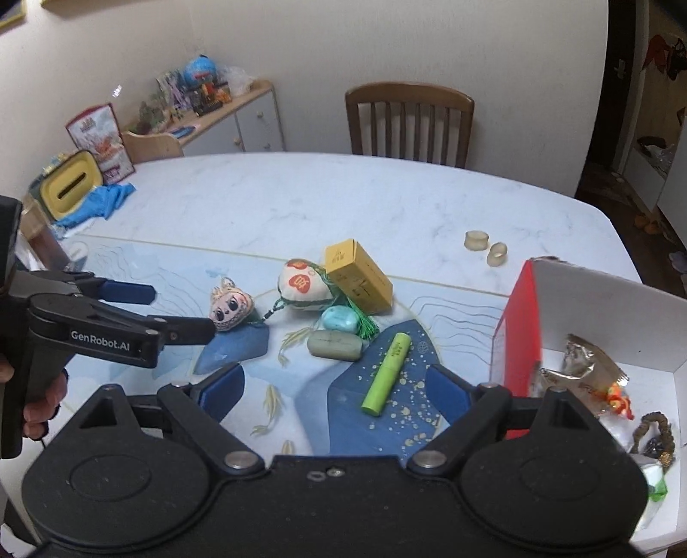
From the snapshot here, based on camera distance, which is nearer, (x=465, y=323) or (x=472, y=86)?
(x=465, y=323)

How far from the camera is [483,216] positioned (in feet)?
1.414

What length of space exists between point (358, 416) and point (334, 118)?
1.203m

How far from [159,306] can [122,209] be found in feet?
1.242

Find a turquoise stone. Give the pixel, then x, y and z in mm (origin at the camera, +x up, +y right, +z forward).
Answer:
(341, 320), at (-26, 4, 306)

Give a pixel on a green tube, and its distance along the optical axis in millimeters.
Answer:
(387,374), 271 millimeters

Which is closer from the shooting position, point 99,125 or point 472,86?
point 99,125

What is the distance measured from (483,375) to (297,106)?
49.12 inches

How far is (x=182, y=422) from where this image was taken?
66mm

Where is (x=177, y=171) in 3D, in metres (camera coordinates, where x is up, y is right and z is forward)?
(0.290, -0.381, 0.655)

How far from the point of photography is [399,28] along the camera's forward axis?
80.9 centimetres

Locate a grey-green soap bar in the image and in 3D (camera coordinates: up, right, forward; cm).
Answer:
(335, 344), at (-4.7, -0.2, 29.6)

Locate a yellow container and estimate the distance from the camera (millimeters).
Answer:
(71, 189), 561 millimeters

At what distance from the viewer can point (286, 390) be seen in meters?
0.284

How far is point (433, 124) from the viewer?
101.1 cm

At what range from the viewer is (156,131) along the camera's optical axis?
0.824 metres

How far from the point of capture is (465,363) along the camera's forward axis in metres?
0.285

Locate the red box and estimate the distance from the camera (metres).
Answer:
(515,335), 0.216 metres

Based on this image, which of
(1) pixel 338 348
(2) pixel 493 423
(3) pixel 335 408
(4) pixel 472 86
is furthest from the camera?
(4) pixel 472 86

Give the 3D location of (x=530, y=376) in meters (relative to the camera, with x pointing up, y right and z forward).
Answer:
(-0.051, 0.117, 0.165)

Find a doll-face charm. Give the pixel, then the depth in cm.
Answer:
(228, 310), 32.1 cm

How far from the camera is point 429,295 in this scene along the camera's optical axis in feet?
1.128

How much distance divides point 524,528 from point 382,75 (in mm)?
1259
